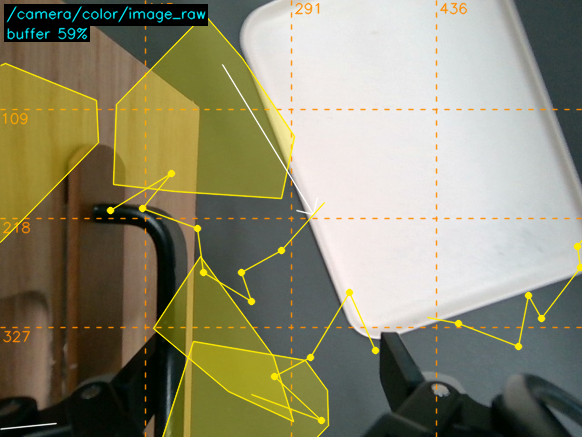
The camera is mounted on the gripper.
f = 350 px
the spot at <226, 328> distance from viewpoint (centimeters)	41.1
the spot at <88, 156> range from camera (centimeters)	13.5
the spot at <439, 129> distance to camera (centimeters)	37.1
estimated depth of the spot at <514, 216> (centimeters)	36.9
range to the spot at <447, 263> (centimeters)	37.9
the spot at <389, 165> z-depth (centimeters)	37.8
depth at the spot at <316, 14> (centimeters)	37.6
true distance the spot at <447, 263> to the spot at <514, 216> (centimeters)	8.5
